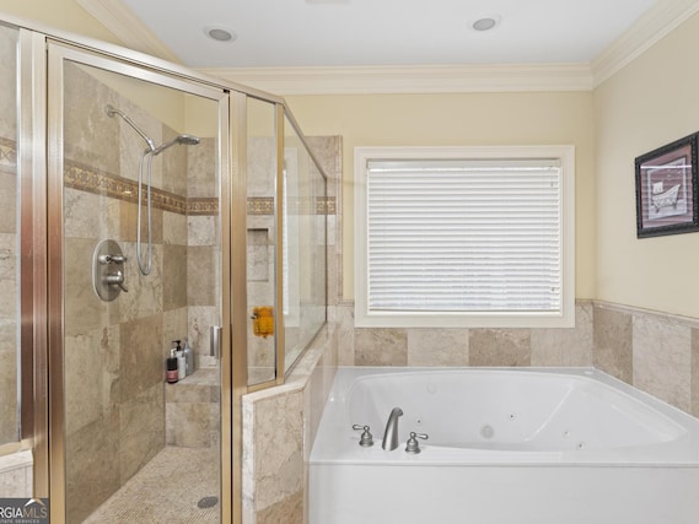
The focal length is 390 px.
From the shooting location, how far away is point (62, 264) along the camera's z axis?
3.83ft

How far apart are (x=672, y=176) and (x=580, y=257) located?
78cm

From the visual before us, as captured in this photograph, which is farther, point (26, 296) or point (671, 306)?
point (671, 306)

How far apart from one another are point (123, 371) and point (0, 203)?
0.63 m

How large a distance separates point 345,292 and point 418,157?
98 centimetres

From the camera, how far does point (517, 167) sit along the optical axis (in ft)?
8.11

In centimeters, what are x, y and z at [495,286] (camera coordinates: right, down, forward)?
(94, 16, 250)

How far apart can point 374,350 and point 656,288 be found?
1.56 meters

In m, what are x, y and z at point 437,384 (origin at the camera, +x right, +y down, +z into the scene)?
(0.54, 0.74, 2.35)

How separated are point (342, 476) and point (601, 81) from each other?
2581mm

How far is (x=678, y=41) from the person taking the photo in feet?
5.75

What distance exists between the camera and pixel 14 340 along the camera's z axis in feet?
3.66

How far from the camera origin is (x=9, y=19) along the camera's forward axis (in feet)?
3.51

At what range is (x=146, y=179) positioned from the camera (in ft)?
4.60

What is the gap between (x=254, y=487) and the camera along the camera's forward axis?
1.35 metres

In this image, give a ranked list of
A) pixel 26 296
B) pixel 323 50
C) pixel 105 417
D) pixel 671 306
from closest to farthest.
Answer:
pixel 26 296 → pixel 105 417 → pixel 671 306 → pixel 323 50

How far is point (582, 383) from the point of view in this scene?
220 cm

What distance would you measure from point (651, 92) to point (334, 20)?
1627mm

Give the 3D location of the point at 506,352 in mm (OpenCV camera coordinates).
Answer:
(1003, 578, 2474)

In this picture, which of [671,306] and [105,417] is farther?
[671,306]

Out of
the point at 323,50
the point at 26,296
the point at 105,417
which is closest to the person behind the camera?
the point at 26,296

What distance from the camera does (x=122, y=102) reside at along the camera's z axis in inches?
51.0

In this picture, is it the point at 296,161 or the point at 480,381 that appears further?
the point at 480,381
